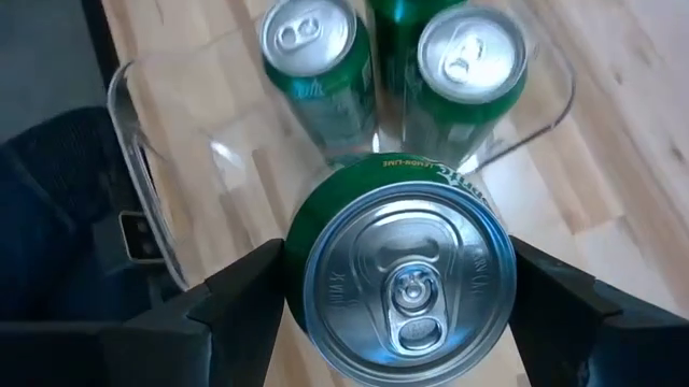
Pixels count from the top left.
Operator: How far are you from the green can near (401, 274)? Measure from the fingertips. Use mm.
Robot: It measures 27 millimeters.
